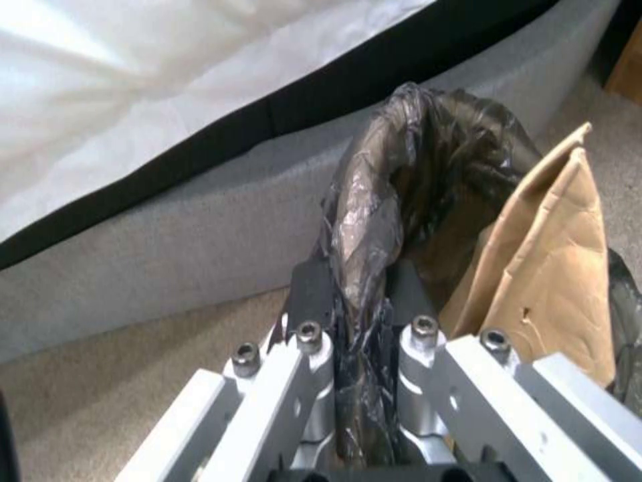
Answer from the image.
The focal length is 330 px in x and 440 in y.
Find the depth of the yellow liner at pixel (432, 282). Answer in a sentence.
I can't spot any yellow liner.

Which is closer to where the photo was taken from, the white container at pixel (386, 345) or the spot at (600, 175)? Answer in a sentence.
I can't answer that: there isn't a white container in the photo.

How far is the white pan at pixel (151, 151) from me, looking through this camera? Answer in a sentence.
I can't spot any white pan.

